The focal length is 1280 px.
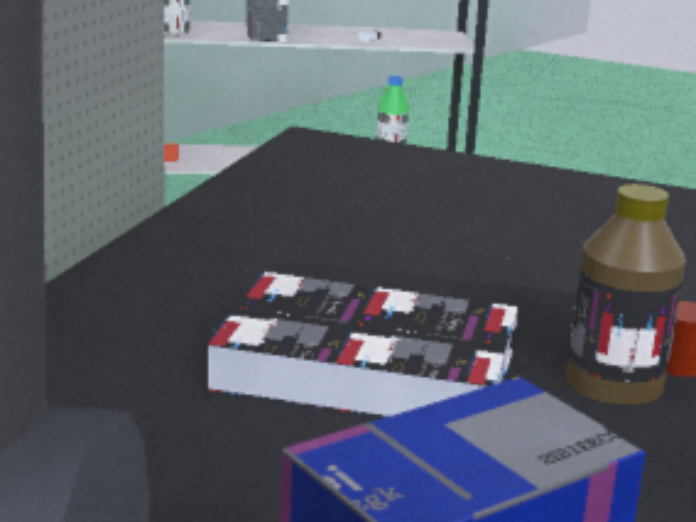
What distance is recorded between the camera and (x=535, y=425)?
43.2 centimetres

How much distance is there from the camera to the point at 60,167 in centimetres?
119.2

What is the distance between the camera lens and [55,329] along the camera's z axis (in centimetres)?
84.1

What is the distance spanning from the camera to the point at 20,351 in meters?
0.290

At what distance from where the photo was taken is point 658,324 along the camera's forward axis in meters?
0.764
